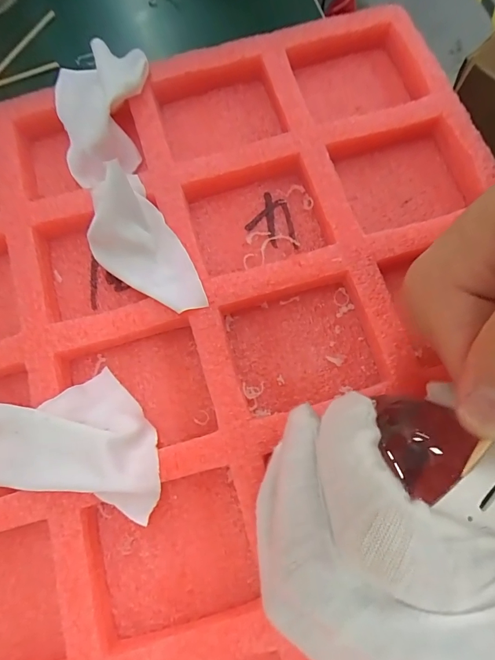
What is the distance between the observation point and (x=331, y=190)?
0.20 metres

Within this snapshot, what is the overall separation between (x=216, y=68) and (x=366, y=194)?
112 mm

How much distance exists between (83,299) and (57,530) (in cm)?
10.9

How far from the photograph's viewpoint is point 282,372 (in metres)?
0.19

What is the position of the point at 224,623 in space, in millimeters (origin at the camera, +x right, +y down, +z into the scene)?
(-9, 114, 153)

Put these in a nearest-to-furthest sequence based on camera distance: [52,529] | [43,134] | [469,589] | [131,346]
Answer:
[469,589] < [52,529] < [131,346] < [43,134]

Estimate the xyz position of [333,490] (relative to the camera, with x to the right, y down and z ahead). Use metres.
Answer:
(0.021, 0.040, 0.098)

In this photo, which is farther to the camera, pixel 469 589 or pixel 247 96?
pixel 247 96

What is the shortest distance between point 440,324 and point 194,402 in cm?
11.3

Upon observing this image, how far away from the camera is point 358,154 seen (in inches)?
8.73

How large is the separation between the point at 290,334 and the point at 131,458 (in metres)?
0.09

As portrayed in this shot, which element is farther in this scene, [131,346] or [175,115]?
[175,115]

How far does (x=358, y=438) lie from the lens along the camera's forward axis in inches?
4.16

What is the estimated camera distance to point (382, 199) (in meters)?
0.22

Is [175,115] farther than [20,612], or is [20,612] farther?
[175,115]

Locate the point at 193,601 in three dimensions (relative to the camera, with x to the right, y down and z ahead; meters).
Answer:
(-0.023, 0.115, 0.166)

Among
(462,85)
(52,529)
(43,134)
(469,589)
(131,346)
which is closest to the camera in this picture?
(469,589)

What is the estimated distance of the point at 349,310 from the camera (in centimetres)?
19.9

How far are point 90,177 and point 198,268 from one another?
0.09 m

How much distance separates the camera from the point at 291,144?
210 mm

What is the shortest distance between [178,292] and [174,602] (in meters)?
0.14

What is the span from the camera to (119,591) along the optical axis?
0.17 metres

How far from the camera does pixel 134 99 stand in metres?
0.22
